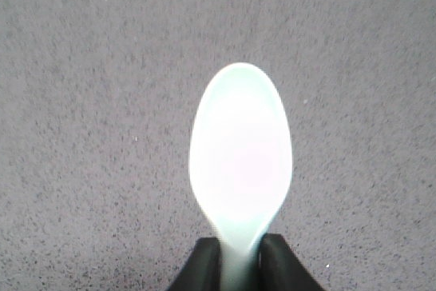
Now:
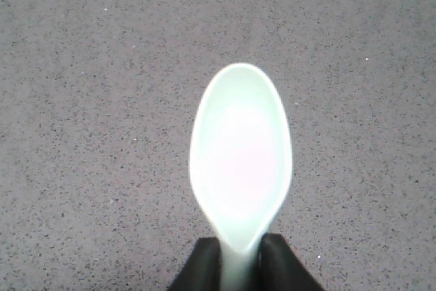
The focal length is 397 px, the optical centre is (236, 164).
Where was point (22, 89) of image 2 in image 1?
[17, 83]
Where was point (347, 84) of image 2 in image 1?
[359, 81]
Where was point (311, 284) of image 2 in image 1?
on the gripper
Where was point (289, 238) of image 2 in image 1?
[296, 246]
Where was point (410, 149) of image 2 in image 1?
[423, 152]
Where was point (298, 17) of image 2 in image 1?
[308, 8]
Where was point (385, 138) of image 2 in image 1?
[397, 139]
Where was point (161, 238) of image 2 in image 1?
[163, 245]
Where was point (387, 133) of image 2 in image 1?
[400, 133]
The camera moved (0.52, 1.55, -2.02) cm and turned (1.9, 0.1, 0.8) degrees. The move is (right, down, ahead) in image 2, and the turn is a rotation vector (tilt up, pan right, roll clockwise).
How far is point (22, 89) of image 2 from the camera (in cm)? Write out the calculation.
In image 1: (17, 83)
Lens distortion: small
Without the rotation = (17, 83) rotated by (-1.9, -0.1, -0.8) degrees = (16, 100)
Parallax in y = 100 - 89 = 11 px
Pixels from centre = 100 - 164 = -64 px
Depth = (focal length · move down - pixels from centre · move ahead) / parallax = (397 · 1.55 - (-64) · (-2.02)) / 11 = (615.35 - 129.28) / 11 = 486.07 / 11 = 44.2 cm
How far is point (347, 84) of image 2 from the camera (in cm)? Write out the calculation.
In image 1: (359, 81)
Lens distortion: small
Without the rotation = (359, 81) rotated by (-1.9, -0.1, -0.8) degrees = (356, 93)
Parallax in x = 356 - 347 = 9 px, too small to triangulate
Depth ≈ 51.4 cm
